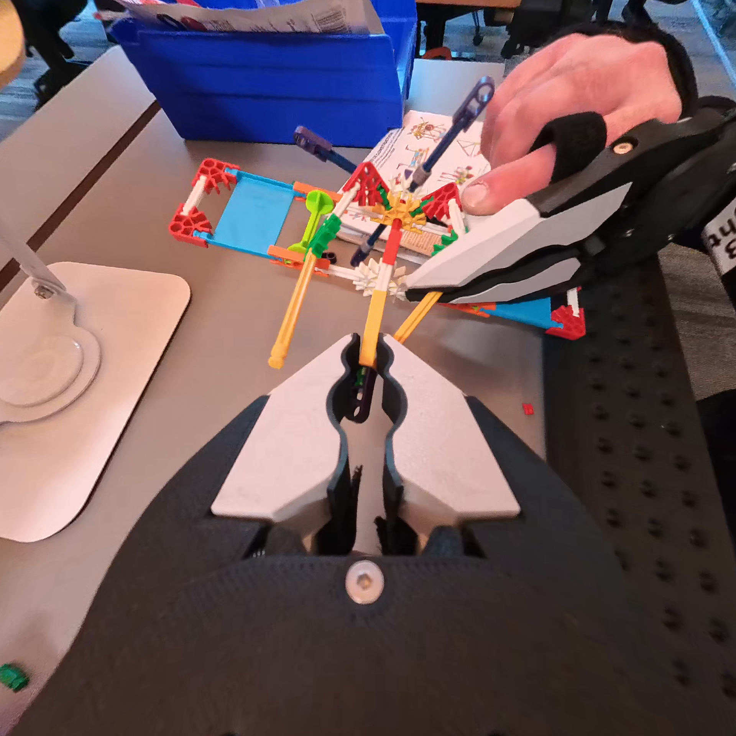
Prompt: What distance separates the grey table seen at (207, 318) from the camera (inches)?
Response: 10.9 in

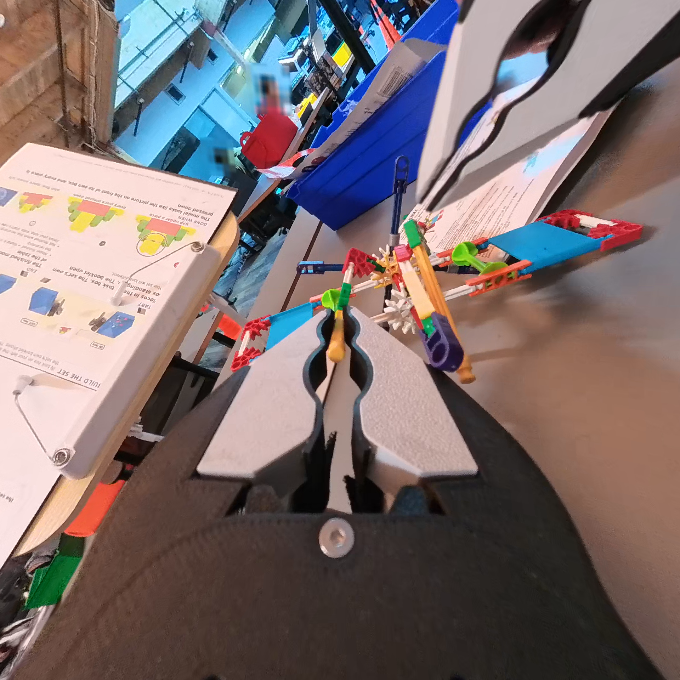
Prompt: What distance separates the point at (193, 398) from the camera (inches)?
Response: 52.8 in

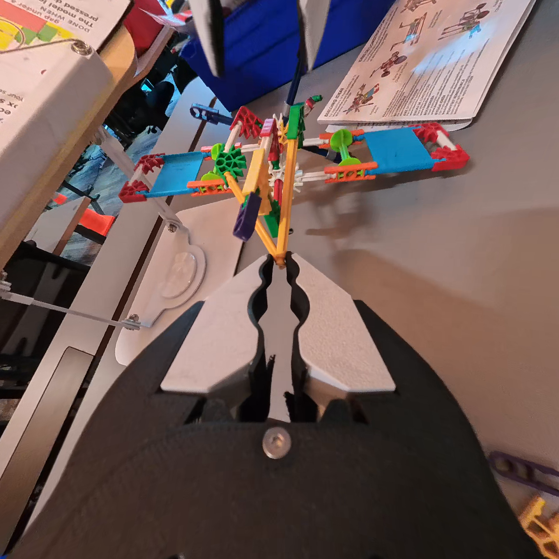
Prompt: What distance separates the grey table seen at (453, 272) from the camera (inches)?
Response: 6.3 in

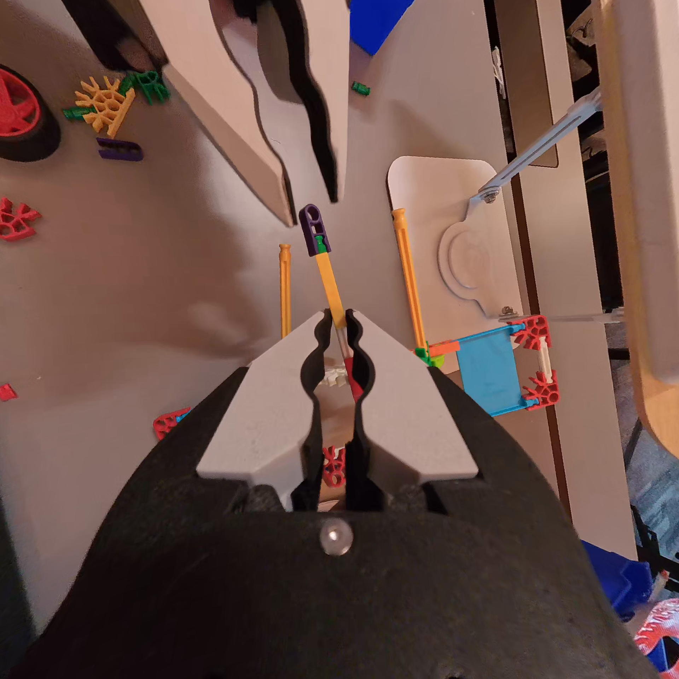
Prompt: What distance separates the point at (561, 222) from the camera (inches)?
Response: 16.0 in

